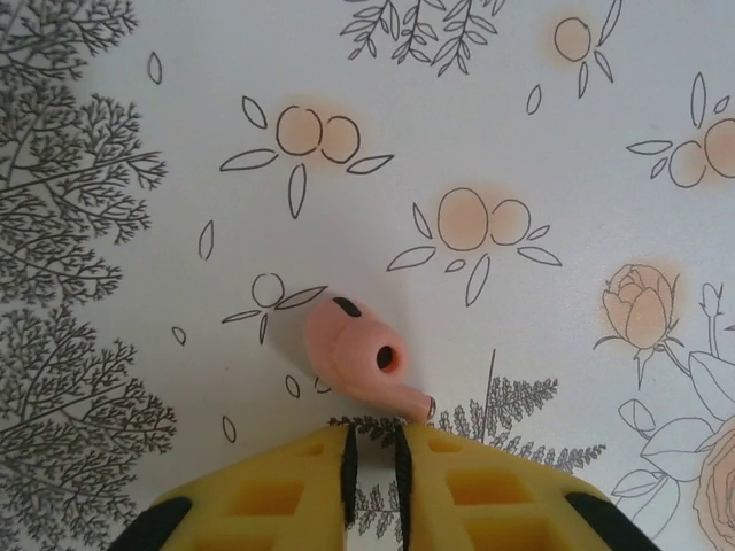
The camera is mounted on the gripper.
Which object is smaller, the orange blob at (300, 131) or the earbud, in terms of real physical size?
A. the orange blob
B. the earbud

A

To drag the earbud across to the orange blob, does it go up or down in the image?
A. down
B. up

B

